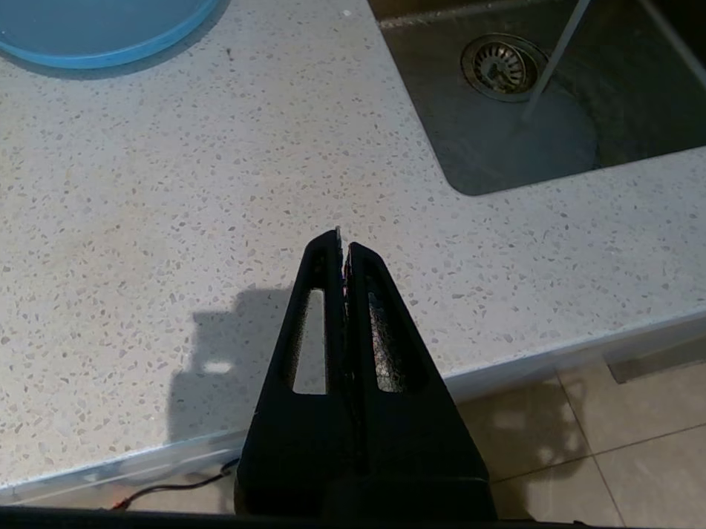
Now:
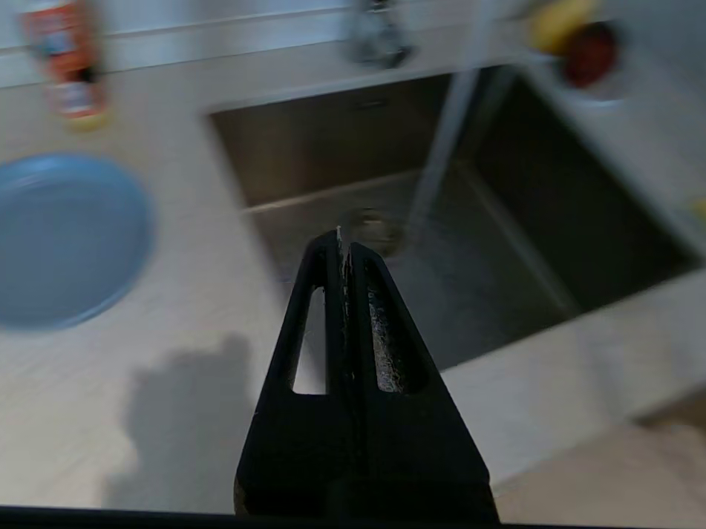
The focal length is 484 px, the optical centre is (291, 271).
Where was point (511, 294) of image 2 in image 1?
[673, 146]
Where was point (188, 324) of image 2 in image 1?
[257, 84]
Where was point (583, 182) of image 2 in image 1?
out of view
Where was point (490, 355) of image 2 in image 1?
[684, 153]
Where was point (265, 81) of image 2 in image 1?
out of view
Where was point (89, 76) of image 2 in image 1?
out of view
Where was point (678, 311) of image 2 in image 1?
out of view
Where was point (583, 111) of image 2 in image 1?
out of view
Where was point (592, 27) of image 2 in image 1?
out of view
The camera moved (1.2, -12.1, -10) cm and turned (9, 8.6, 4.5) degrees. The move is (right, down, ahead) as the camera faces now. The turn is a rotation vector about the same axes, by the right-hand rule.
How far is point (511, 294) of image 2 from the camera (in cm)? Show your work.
Same point in image 1: (673, 146)
Lens distortion: small
Without the rotation = (673, 146) rotated by (-9, -8.6, -4.5) degrees = (552, 209)
Disparity in y = 209 - 294 = -85 px
Pixels from centre = 209 - 271 = -62 px
Depth = (focal length * move down - pixels from centre * move ahead) / disparity = (484 * (-12.1) - (-62) * (-10)) / (-85) = (-5856.4 - 620) / (-85) = -6476.4 / (-85) = 76.2 cm
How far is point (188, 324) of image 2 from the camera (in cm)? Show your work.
Same point in image 1: (257, 84)
Lens distortion: small
Without the rotation = (257, 84) rotated by (-9, -8.6, -4.5) degrees = (174, 170)
Disparity in y = 170 - 324 = -154 px
Pixels from centre = 170 - 271 = -101 px
Depth = (focal length * move down - pixels from centre * move ahead) / disparity = (484 * (-12.1) - (-101) * (-10)) / (-154) = (-5856.4 - 1010) / (-154) = -6866.4 / (-154) = 44.6 cm
